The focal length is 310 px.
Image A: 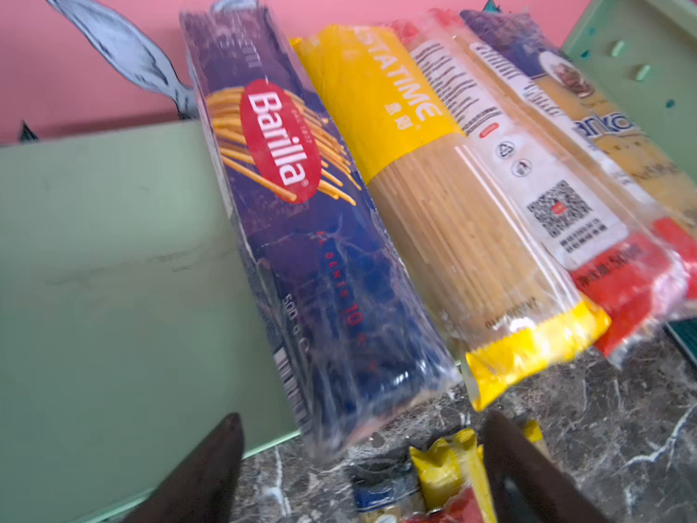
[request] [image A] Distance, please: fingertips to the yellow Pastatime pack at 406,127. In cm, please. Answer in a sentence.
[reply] The yellow Pastatime pack at 406,127 is located 15.5 centimeters from the end effector's fingertips.
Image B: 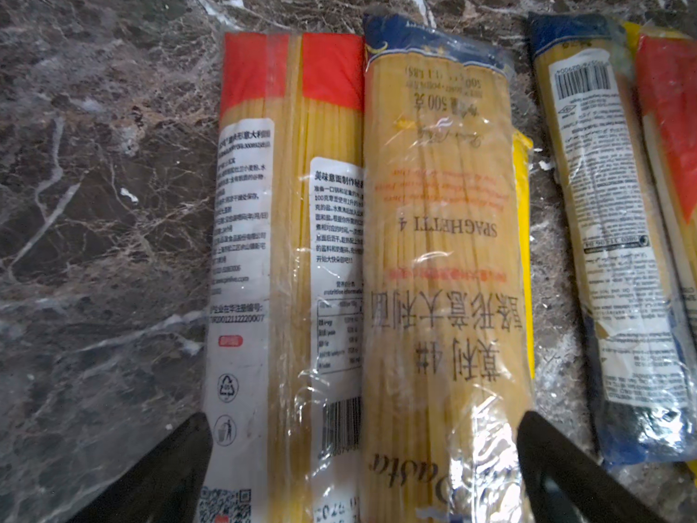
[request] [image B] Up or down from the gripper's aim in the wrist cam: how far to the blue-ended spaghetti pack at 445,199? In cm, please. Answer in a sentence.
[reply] The vertical component of the blue-ended spaghetti pack at 445,199's offset from the gripper axis, in the wrist image, is 4.5 centimeters up.
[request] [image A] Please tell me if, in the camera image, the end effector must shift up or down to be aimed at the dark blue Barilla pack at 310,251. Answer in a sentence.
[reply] For the fingers to point right at the dark blue Barilla pack at 310,251, the wrist-cam view says move up.
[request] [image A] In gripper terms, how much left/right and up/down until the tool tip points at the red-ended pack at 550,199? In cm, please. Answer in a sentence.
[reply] Aiming the tool tip at the red-ended pack at 550,199 without moving forward requires 10.9 centimeters right and 3.3 centimeters up.
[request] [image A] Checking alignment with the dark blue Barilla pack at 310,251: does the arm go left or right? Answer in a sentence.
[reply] The dark blue Barilla pack at 310,251 is positioned to the gripper's left.
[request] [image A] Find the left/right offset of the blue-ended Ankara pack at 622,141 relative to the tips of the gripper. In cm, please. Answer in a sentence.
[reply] The TCP must translate sideways to align with the blue-ended Ankara pack at 622,141, by 18.2 centimeters right.
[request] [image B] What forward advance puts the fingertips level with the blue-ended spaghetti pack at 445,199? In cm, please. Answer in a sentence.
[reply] The axial distance from the jaws to the blue-ended spaghetti pack at 445,199 is 6.9 centimeters.
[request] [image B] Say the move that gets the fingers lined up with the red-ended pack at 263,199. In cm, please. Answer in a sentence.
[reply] For a straight-on approach to the red-ended pack at 263,199, shift the end effector 4.3 centimeters left and 4.3 centimeters up.
